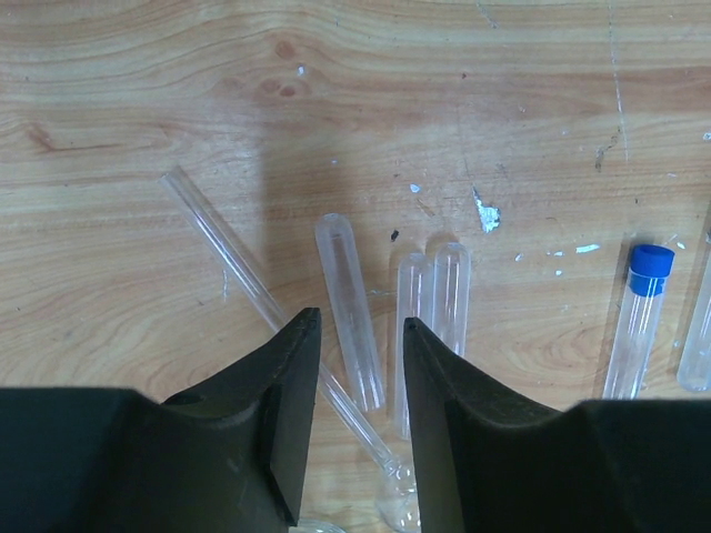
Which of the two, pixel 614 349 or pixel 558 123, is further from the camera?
pixel 614 349

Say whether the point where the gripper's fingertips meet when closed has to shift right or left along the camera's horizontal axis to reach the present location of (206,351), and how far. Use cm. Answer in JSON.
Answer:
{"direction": "left", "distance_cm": 5.8}

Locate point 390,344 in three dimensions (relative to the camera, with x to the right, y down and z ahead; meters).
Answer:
(0.011, 0.029, 0.168)

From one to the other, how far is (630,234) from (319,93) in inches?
4.86

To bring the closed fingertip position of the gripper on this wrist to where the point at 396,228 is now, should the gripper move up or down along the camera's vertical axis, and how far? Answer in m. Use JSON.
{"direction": "up", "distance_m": 0.033}

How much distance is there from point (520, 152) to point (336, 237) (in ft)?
0.224

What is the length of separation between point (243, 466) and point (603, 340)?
0.164 meters

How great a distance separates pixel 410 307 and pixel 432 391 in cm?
7.6

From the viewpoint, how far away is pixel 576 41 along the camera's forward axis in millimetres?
134

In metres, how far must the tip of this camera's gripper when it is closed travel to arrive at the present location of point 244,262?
0.045

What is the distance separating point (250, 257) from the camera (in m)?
0.150

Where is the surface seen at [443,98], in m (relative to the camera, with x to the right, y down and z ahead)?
(0.026, -0.054, 0.136)

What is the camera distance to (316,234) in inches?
5.87

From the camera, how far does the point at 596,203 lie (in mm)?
154

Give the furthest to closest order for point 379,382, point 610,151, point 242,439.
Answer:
1. point 379,382
2. point 610,151
3. point 242,439

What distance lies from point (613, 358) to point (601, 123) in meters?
0.097

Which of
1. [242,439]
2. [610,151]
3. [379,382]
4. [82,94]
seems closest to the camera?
[242,439]

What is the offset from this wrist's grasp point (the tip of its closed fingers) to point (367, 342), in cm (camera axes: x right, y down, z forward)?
(0.3, 0.9, 1.7)

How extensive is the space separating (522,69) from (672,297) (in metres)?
0.111

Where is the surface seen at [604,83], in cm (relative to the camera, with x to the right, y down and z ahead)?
(7.9, -6.1, 13.9)

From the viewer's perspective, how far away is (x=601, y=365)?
182 millimetres

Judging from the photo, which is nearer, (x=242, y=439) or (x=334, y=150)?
(x=242, y=439)

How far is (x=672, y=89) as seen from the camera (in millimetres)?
142

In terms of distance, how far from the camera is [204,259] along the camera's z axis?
0.488 ft

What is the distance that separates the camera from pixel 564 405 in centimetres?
18.8

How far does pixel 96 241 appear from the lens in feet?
0.469

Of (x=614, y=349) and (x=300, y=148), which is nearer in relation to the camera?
(x=300, y=148)
